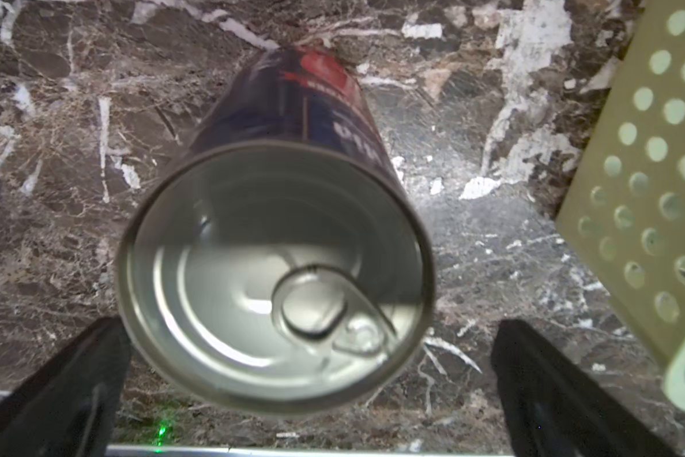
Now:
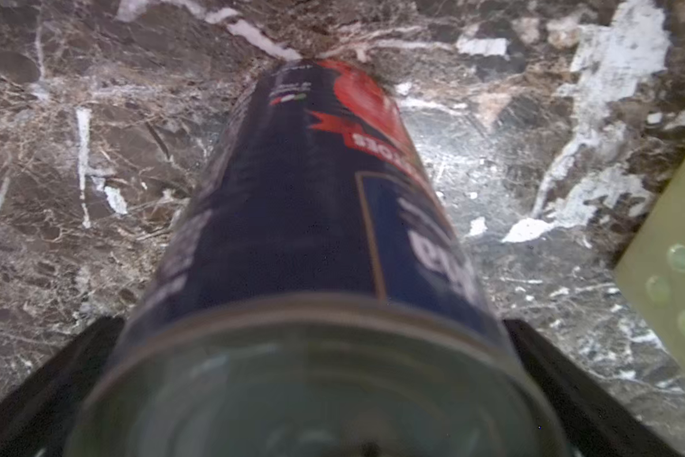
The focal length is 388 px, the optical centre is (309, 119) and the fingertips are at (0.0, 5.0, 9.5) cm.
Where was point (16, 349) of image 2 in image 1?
[42, 322]
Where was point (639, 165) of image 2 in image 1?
[564, 125]
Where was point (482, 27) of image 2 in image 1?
[421, 15]
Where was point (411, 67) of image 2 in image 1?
[368, 50]
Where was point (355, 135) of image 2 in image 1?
[309, 82]
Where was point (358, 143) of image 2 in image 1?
[310, 85]
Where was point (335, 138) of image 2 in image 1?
[292, 83]
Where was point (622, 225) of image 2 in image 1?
[558, 179]
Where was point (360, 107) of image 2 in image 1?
[319, 71]
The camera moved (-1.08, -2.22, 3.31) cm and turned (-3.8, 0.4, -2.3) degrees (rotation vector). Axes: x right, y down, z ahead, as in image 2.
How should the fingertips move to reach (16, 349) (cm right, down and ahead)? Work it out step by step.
In image 1: (42, 322)
Lens distortion: small
With the camera's turn undone = (42, 322) rotated by (3.8, -0.4, 2.3) degrees = (39, 281)
Disparity in y = 281 - 349 = -68 px
Pixels from centre = 281 - 119 = 162 px
Depth = (focal length * move down - pixels from centre * move ahead) / disparity = (388 * (-2.22) - 162 * 3.31) / (-68) = (-861.36 - 536.22) / (-68) = -1397.58 / (-68) = 20.6 cm
Right of the camera ~ -15.6 cm
Down from the camera ~ 11.5 cm
From the fingertips = (right, down, depth) - fingertips = (-15.6, 11.5, 20.6) - (0.0, 5.0, 9.5) = (-15.6, 6.5, 11.1) cm
Would the fingertips close on that exact spot? no
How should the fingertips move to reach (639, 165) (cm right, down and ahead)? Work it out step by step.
In image 1: (564, 125)
Lens distortion: small
With the camera's turn undone = (564, 125) rotated by (3.8, -0.4, 2.3) degrees = (560, 109)
Disparity in x = 560 - 639 = -79 px
Pixels from centre = 560 - 309 = 251 px
Depth = (focal length * move right - pixels from centre * move ahead) / disparity = (388 * (-1.08) - 251 * 3.31) / (-79) = (-419.04 - 830.81) / (-79) = -1249.85 / (-79) = 15.8 cm
Right of the camera = (x - centre x) * depth / focal length = (639 - 309) * 15.8 / 388 = 13.4 cm
Down from the camera = (y - centre y) * depth / focal length = (165 - 119) * 15.8 / 388 = 1.9 cm
From the fingertips = (right, down, depth) - fingertips = (13.4, 1.9, 15.8) - (0.0, 5.0, 9.5) = (13.4, -3.1, 6.3) cm
Would the fingertips close on that exact spot? no
